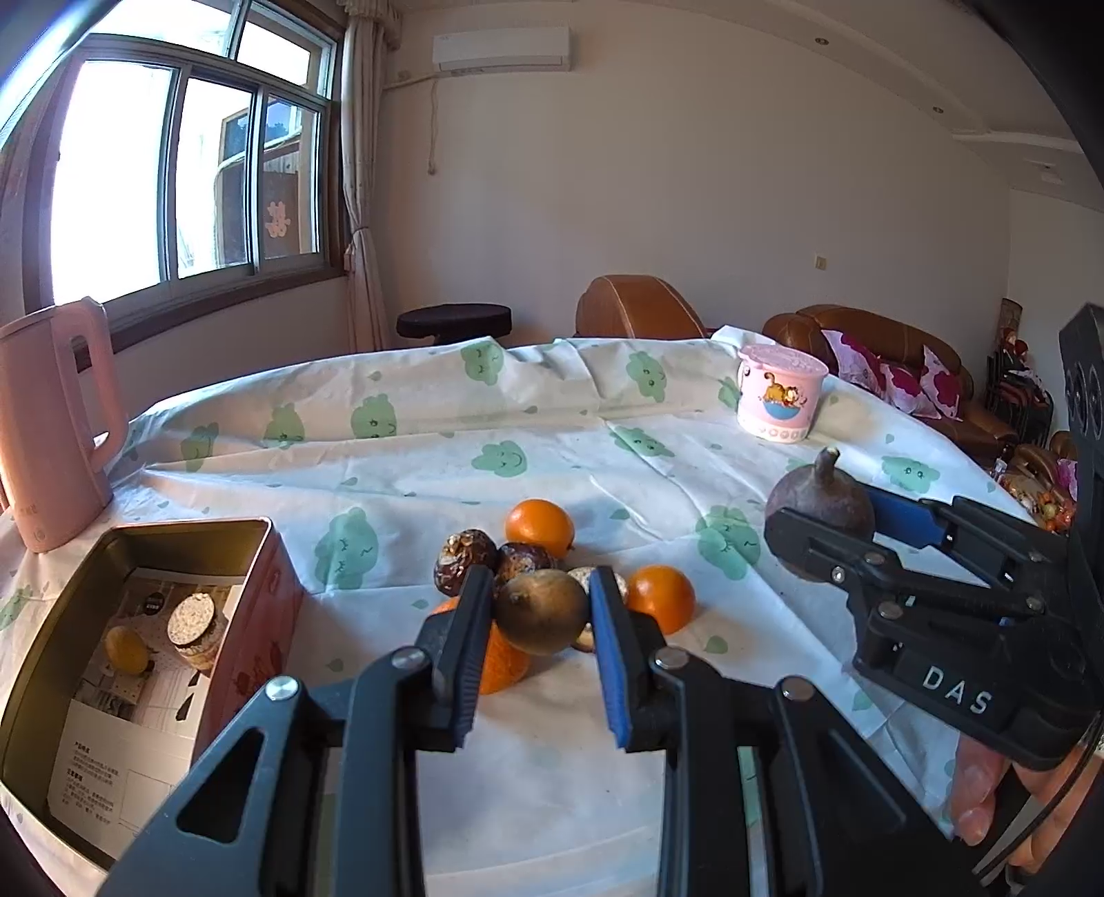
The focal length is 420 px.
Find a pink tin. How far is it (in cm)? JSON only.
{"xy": [780, 381], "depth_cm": 35.9}
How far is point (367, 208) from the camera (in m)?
1.83
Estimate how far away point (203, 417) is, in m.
0.33
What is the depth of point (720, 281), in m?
2.23
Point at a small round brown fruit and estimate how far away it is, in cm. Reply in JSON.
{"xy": [542, 608], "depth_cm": 10.8}
